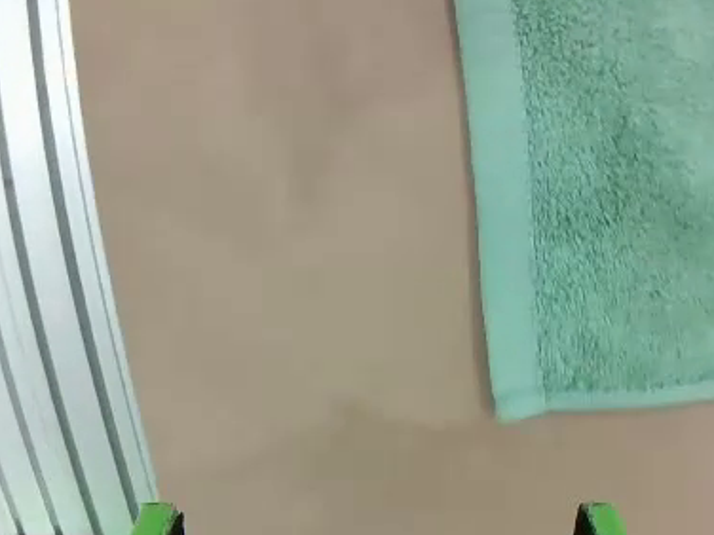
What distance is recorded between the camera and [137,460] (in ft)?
1.267

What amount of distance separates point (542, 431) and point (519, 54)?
126 mm

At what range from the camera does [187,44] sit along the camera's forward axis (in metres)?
0.203

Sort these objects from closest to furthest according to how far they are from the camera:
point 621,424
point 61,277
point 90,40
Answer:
point 90,40, point 621,424, point 61,277

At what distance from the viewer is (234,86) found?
0.676ft

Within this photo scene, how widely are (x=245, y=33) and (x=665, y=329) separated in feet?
0.549

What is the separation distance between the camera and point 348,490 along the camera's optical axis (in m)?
0.234

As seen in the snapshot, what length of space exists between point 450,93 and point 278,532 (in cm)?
16.4

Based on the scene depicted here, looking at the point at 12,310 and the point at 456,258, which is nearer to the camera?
the point at 456,258

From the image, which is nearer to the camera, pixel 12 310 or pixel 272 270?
pixel 272 270

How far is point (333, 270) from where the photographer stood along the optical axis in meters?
0.217

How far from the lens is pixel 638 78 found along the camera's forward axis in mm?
202

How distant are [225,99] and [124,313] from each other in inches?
3.07

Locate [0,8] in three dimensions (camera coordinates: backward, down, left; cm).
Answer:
(-33.3, -15.0, 19.7)

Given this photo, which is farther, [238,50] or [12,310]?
[12,310]

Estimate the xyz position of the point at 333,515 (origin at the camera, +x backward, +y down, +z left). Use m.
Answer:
(-0.236, 0.088, 0.009)

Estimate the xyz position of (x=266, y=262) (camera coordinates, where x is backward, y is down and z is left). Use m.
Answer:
(-0.218, -0.002, 0.029)

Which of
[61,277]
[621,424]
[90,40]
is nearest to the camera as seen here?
[90,40]

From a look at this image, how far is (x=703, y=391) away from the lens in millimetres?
223

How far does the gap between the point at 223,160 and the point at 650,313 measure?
0.148 metres

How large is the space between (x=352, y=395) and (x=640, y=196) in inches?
4.55

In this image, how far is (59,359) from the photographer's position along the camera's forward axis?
37.4cm

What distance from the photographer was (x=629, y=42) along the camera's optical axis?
20.0cm
